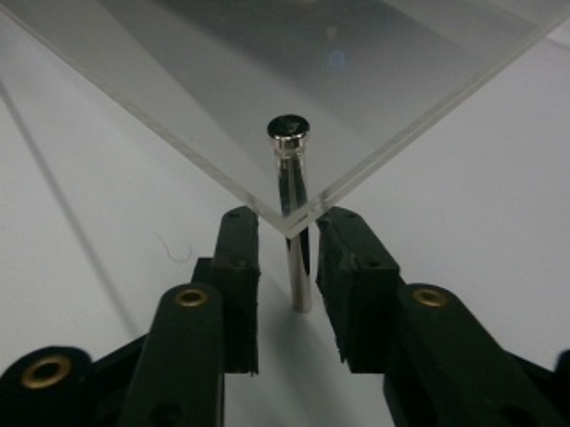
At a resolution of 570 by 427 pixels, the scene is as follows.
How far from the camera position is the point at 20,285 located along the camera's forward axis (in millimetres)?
121

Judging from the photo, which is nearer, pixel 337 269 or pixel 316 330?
pixel 337 269

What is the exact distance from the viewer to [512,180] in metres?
0.160

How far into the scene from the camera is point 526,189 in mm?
157

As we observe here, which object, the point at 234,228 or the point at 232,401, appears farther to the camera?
the point at 232,401

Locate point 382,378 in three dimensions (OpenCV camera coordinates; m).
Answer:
(0.028, 0.047, 0.113)

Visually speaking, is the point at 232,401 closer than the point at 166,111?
Yes

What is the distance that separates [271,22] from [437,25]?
0.302 feet

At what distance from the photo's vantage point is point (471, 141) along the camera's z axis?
0.171 metres

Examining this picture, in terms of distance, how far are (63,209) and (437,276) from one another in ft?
0.444

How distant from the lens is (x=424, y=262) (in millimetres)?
136

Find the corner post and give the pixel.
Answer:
[289, 169]

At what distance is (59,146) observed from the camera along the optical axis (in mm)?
156

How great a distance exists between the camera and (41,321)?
115 millimetres

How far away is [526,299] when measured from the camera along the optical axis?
5.14 inches

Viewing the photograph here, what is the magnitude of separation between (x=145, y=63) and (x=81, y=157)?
6.7 cm

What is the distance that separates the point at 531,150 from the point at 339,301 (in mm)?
136

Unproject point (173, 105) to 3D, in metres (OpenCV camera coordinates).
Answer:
(-0.051, -0.050, 0.175)
